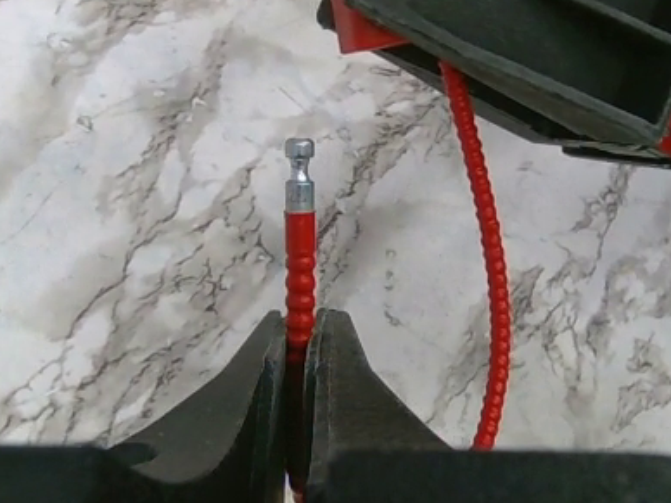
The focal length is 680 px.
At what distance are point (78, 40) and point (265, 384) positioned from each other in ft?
0.938

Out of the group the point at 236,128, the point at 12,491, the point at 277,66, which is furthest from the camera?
the point at 277,66

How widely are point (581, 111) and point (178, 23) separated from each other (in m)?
0.258

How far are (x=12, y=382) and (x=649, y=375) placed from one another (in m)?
0.347

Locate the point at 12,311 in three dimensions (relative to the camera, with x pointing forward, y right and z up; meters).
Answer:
(0.277, -0.132, -0.025)

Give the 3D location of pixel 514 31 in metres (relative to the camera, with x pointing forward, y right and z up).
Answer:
(0.160, 0.043, 0.052)

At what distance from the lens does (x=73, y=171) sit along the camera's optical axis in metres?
0.307

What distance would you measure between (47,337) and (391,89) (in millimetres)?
236

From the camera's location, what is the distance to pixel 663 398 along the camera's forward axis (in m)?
0.406

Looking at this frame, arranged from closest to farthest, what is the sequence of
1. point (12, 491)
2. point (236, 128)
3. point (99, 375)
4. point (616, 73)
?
point (12, 491) < point (616, 73) < point (99, 375) < point (236, 128)

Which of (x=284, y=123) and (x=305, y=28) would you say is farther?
(x=305, y=28)

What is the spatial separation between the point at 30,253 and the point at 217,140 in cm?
10.6

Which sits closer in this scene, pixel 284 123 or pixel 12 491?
pixel 12 491

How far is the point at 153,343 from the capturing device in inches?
11.66

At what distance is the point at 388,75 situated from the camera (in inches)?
15.93

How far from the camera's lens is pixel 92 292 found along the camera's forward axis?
0.959 ft

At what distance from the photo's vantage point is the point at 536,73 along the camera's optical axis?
15.6 centimetres

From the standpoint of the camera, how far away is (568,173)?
0.438 m

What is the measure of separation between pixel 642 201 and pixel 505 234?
0.414 ft

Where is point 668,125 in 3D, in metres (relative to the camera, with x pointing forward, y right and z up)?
(0.165, 0.082, 0.031)

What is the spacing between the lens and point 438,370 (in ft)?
1.147

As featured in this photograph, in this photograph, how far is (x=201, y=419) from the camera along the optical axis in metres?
0.087

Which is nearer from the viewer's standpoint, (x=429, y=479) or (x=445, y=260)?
(x=429, y=479)
